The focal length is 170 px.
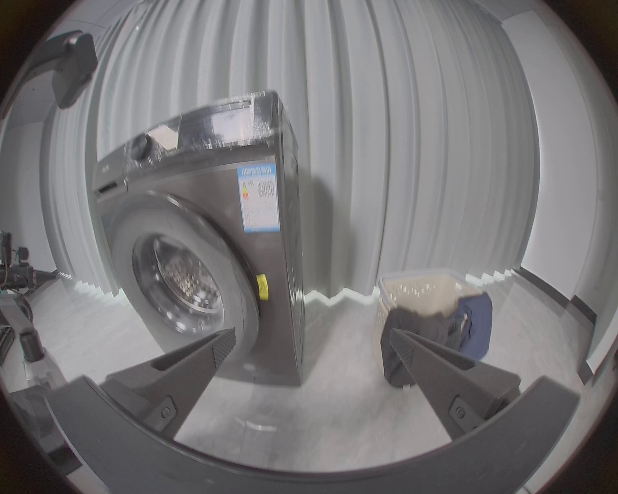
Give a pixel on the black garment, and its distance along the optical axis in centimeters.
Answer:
(423,325), 35.9 centimeters

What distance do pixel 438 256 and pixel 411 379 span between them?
855mm

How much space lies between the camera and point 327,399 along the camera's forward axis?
0.467 metres

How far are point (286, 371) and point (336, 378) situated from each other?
0.742 feet

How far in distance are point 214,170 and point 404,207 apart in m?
0.855

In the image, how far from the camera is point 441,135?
2.094ft

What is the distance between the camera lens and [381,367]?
1.778 ft

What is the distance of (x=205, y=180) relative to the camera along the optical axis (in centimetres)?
25.6

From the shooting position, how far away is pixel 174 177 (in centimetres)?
25.0

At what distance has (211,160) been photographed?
0.241 metres

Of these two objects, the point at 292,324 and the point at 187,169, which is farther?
the point at 292,324

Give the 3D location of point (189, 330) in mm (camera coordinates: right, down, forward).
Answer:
(-348, 245, 393)

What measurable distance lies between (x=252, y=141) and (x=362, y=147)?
2.242 feet

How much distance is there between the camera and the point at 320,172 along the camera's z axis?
0.754m

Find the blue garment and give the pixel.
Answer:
(476,324)

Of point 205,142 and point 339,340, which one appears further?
point 339,340

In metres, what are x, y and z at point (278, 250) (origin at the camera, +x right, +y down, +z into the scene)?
(-0.056, 0.006, 0.306)

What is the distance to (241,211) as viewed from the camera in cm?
27.8

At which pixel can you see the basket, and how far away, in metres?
[417,290], 0.634 metres

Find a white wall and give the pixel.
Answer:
[560,193]

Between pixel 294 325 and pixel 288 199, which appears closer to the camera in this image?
pixel 288 199
